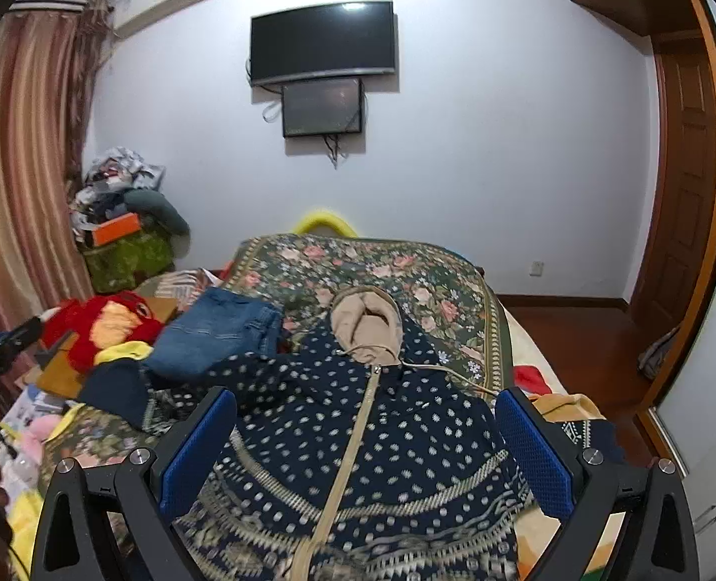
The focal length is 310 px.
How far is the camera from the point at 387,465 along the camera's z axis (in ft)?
1.066

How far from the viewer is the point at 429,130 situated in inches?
53.67

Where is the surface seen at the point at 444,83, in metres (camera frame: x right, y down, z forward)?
(0.424, -1.043, 1.238)

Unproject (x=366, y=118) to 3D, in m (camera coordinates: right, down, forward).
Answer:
(0.042, -0.859, 1.361)

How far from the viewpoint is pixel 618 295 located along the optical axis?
1.649 m

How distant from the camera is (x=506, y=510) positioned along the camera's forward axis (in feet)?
0.775

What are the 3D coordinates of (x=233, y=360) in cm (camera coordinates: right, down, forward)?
(-18.4, 10.1, 41.6)

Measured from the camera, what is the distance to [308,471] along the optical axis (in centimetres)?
30.6

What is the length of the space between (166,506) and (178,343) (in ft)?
1.604

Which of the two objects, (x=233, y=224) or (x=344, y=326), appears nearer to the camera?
(x=344, y=326)

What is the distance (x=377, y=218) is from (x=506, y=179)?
2.436 feet

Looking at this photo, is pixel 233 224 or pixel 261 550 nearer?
pixel 261 550

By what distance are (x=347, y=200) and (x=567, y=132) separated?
1327 millimetres

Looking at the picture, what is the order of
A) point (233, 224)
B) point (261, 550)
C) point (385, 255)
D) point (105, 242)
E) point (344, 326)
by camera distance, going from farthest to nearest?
point (233, 224)
point (105, 242)
point (385, 255)
point (344, 326)
point (261, 550)

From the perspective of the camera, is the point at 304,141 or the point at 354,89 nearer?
the point at 354,89

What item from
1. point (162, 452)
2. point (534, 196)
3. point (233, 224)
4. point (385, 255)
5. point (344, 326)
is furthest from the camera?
point (233, 224)

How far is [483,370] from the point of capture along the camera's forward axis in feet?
1.651

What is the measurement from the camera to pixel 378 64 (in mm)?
1175

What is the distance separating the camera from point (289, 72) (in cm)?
120.5

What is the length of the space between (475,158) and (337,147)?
0.711 meters

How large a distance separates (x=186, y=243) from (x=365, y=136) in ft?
4.095

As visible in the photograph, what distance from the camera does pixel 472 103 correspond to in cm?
127.1

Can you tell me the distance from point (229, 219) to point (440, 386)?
158.9cm
